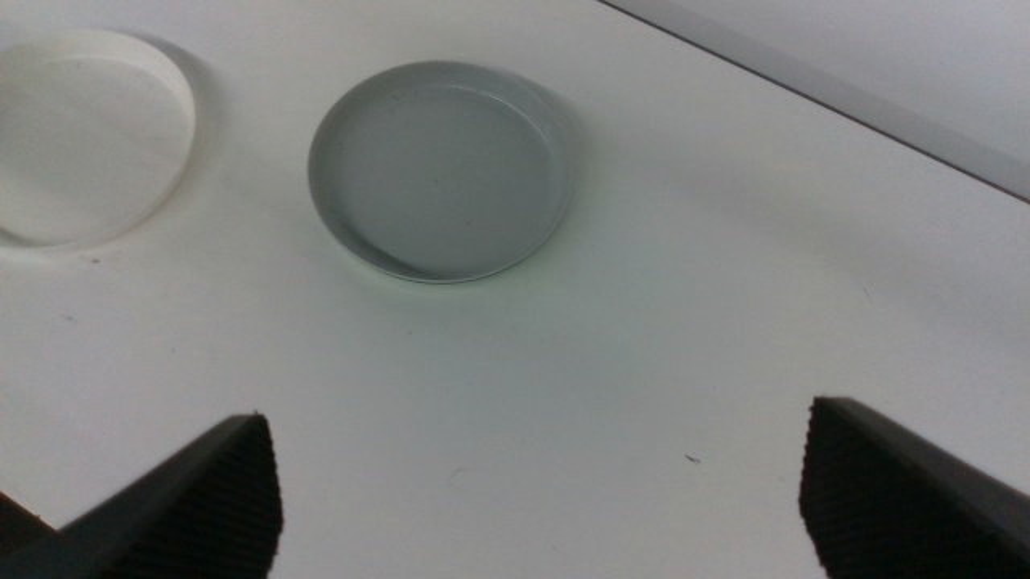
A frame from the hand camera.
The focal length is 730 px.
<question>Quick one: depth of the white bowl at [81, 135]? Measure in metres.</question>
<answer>about 0.516m</answer>
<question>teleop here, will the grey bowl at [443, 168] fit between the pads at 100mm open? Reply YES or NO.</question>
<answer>NO</answer>
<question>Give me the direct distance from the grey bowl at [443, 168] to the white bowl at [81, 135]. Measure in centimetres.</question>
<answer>about 25.5cm</answer>
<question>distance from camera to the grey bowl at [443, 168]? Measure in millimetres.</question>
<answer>about 524mm</answer>
